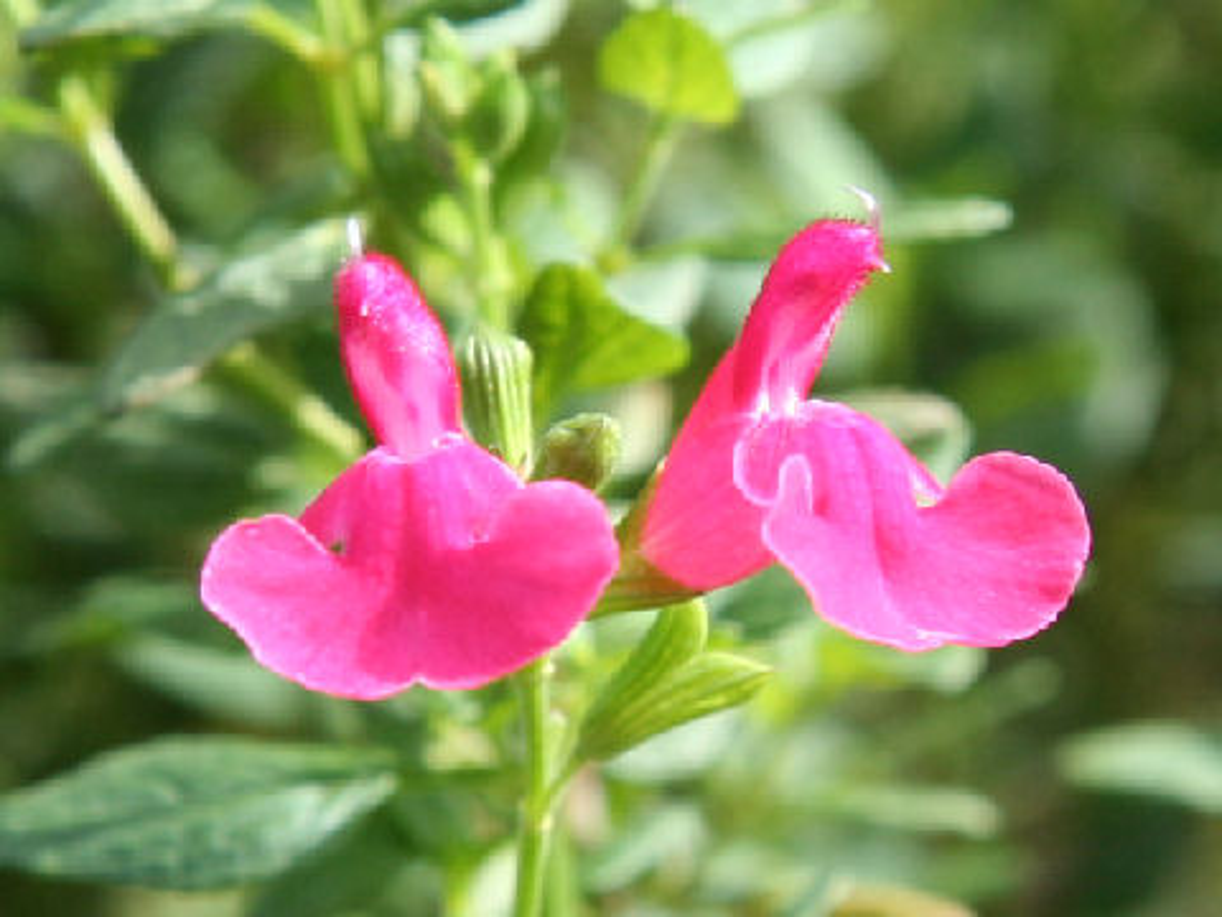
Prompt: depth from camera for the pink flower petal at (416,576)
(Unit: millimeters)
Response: About 157 mm.

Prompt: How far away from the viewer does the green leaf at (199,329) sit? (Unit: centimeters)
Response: About 18.9 cm.

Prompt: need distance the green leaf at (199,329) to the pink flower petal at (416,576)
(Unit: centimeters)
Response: About 3.8 cm.

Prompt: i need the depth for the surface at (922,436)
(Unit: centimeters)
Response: About 20.4 cm.

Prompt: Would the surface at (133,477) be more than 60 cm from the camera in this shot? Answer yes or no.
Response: No.

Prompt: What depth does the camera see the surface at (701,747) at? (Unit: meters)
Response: About 0.210 m.

